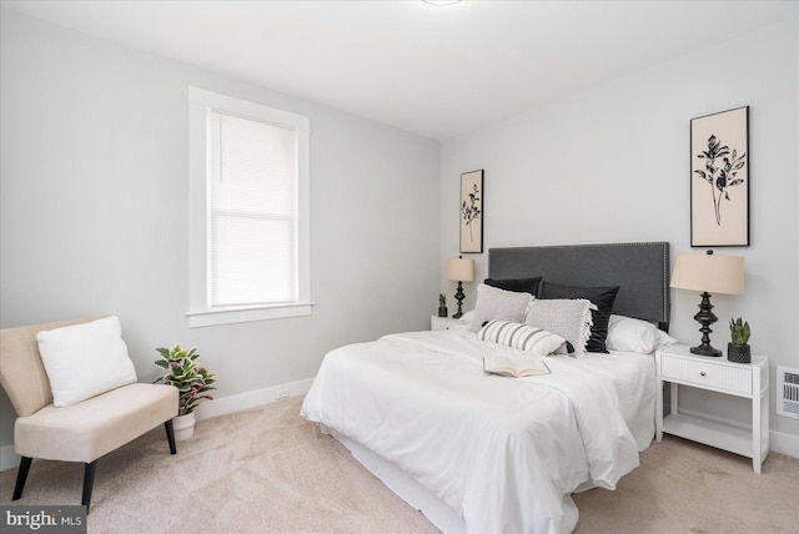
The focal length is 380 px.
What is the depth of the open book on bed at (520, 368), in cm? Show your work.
Edges: (483, 366), (549, 369)
Physical span ≈ 36.6 cm
Apparent span = √((549 − 483)² + (369 − 366)²) = 66 px
Distance from the camera = focal length × physical span ÷ apparent span = 380 × 36.6 ÷ 66 = 210.7 cm
